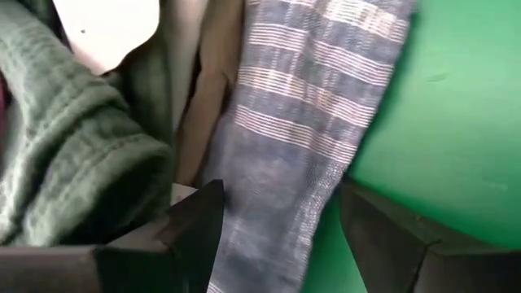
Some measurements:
TCP delta to the striped cloth at pixel (280,203) = left: 2 millimeters / down: 2 millimeters / back: 5 millimeters
